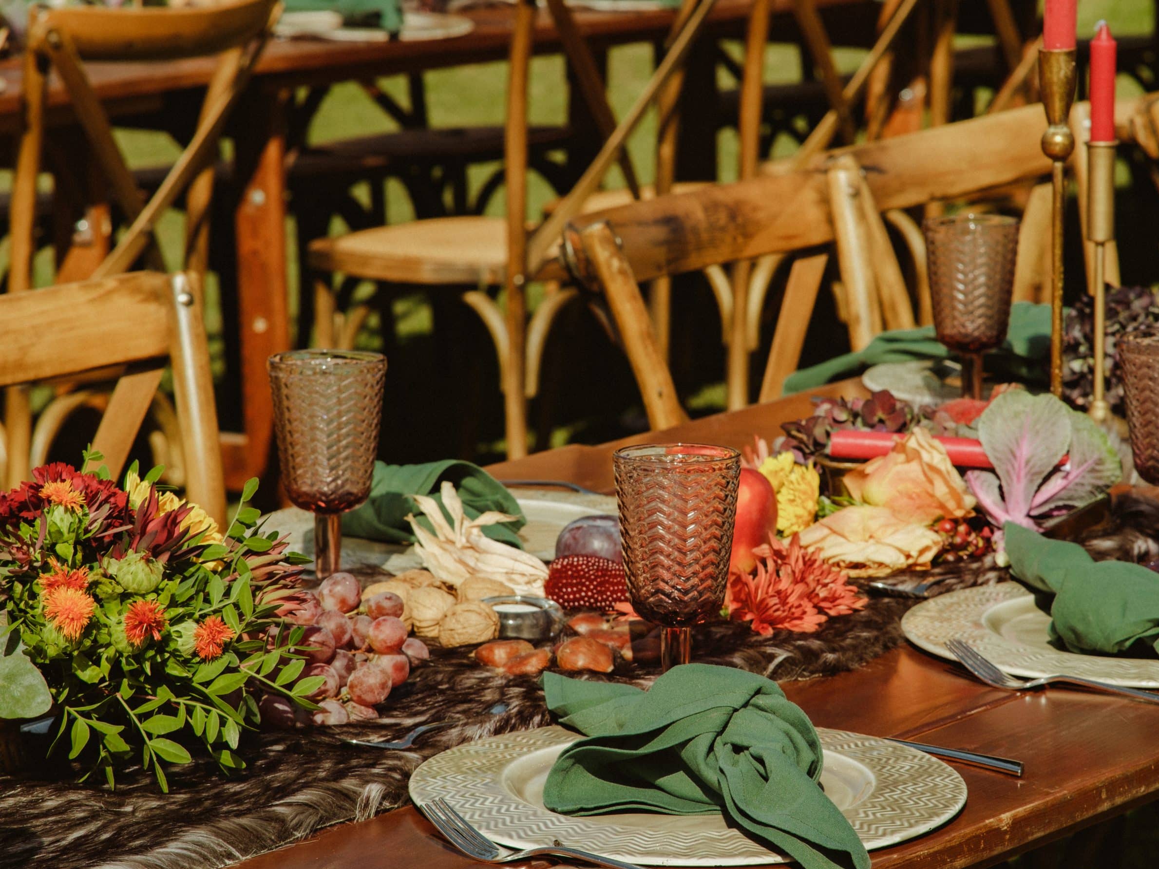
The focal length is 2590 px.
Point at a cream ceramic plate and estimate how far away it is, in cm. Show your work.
Position in the image: (692, 840)
Endpoints: (410, 794), (961, 802)
Span in pixels = sqrt((961 - 410)^2 + (802 - 794)^2) = 551 px
Physical span ≈ 30.6 cm
Depth = focal length * physical span / span in pixels = 2590 * 30.6 / 551 = 143.8 cm
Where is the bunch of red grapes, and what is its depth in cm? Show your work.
Position in the image: (348, 653)
Endpoints: (300, 725), (385, 592)
Span in pixels = sqrt((385 - 300)^2 + (725 - 592)^2) = 158 px
Physical span ≈ 9.7 cm
Depth = focal length * physical span / span in pixels = 2590 * 9.7 / 158 = 159.0 cm
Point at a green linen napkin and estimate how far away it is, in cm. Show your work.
Position in the image: (705, 763)
Endpoints: (547, 701), (870, 861)
Span in pixels = sqrt((870 - 547)^2 + (861 - 701)^2) = 360 px
Physical span ≈ 20.0 cm
Depth = focal length * physical span / span in pixels = 2590 * 20.0 / 360 = 143.9 cm
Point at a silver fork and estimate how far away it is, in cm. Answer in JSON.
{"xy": [496, 854], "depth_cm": 138.7}
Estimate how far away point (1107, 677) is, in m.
1.63
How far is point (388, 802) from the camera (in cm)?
145.9
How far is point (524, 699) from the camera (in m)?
1.59
